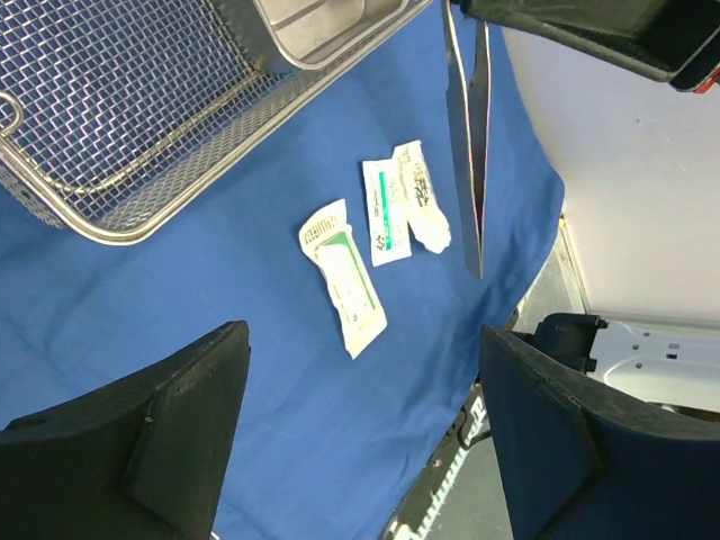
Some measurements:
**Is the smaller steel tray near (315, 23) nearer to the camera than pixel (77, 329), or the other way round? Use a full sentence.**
Of pixel (77, 329) and the smaller steel tray near (315, 23), the shallower in depth is pixel (77, 329).

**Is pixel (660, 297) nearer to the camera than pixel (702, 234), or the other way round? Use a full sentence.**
Of pixel (702, 234) and pixel (660, 297), the shallower in depth is pixel (702, 234).

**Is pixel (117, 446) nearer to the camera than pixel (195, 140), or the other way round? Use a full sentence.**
Of pixel (195, 140) and pixel (117, 446), the shallower in depth is pixel (117, 446).

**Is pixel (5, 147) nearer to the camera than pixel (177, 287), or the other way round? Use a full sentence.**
Of pixel (177, 287) and pixel (5, 147), the shallower in depth is pixel (5, 147).

